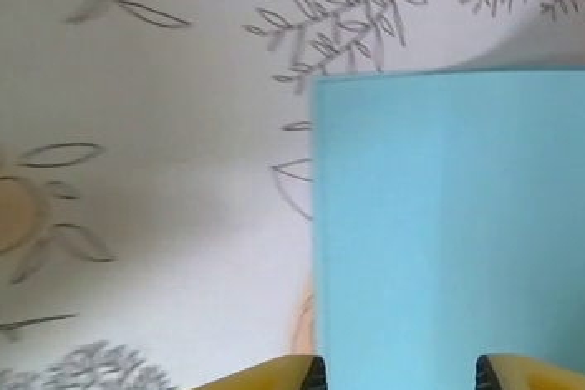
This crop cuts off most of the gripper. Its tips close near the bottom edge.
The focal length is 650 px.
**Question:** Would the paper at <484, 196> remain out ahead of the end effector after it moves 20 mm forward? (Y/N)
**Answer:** Y

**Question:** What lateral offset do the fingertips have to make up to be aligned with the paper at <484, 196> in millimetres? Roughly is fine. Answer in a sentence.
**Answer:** The off-center distance of the paper at <484, 196> from the gripper centerline is 20 mm to the right.

